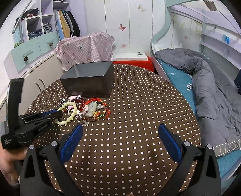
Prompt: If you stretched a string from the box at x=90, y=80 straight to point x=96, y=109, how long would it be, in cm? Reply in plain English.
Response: The segment joining the box at x=90, y=80 and point x=96, y=109 has a length of 7.2 cm.

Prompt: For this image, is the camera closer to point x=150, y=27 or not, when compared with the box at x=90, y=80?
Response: No

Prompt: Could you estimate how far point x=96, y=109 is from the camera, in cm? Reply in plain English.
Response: The distance between the lens and point x=96, y=109 is 20.8 cm.

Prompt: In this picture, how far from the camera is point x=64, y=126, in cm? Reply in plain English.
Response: From the viewpoint of this photo, point x=64, y=126 is 18.6 cm away.

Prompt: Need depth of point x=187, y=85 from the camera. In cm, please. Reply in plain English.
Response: Point x=187, y=85 has a depth from the camera of 70.8 cm.

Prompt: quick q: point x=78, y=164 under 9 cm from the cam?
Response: No

